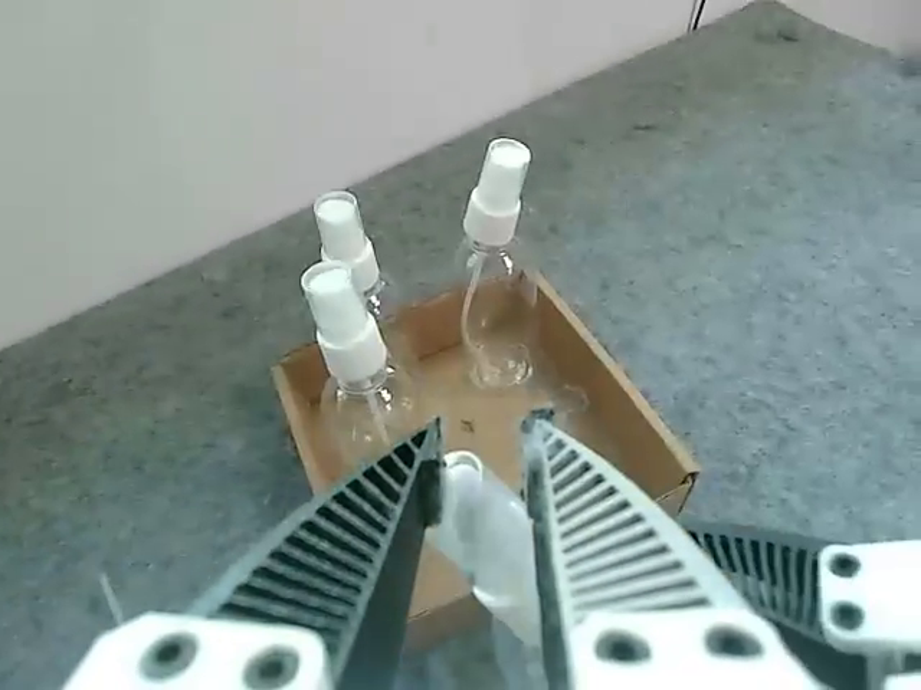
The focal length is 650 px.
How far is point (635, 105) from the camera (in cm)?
54.6
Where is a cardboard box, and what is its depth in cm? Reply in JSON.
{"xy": [619, 424], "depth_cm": 32.4}
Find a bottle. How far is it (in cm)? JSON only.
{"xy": [494, 245], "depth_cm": 29.1}
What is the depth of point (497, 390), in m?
0.362
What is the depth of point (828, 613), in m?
0.123
